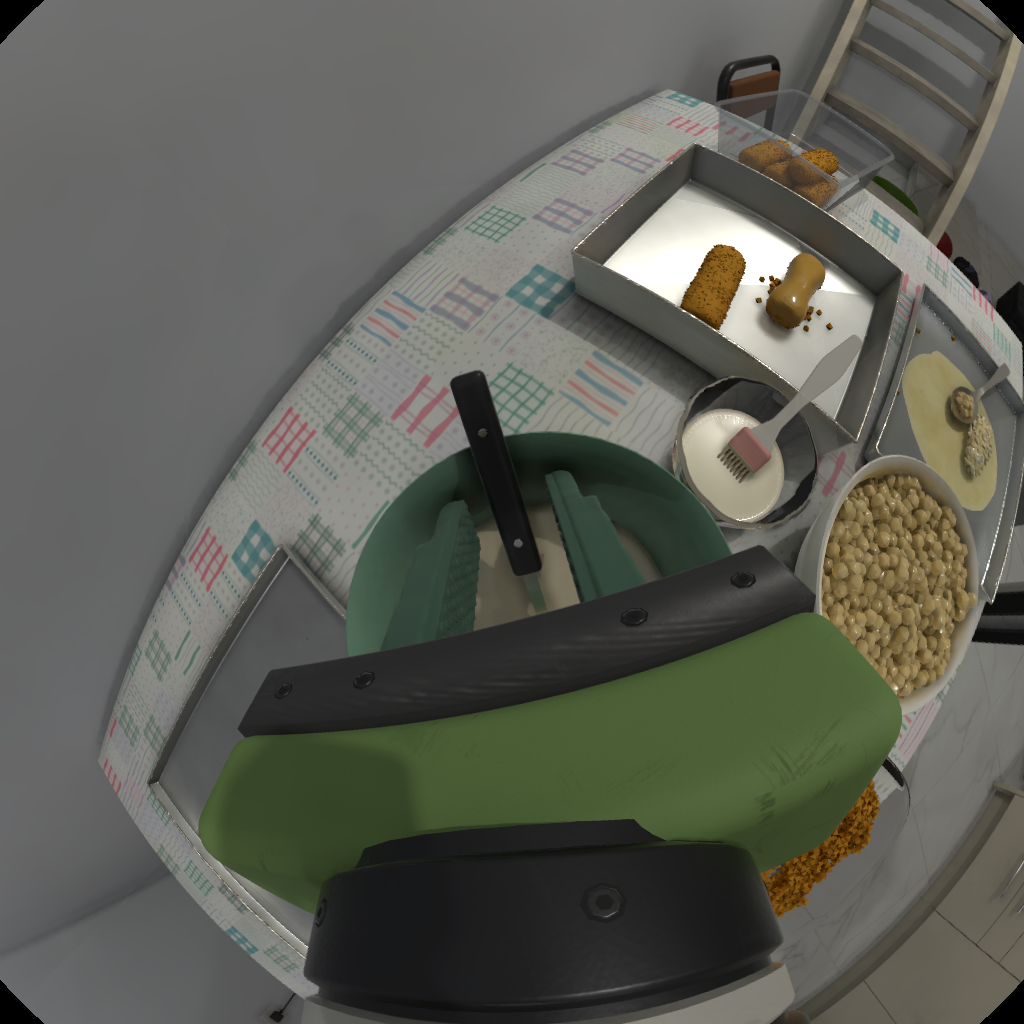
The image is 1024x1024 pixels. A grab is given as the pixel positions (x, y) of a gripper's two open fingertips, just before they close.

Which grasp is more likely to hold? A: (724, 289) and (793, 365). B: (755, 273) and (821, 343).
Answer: B

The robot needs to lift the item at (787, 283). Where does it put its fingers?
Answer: [[768, 278], [816, 312]]

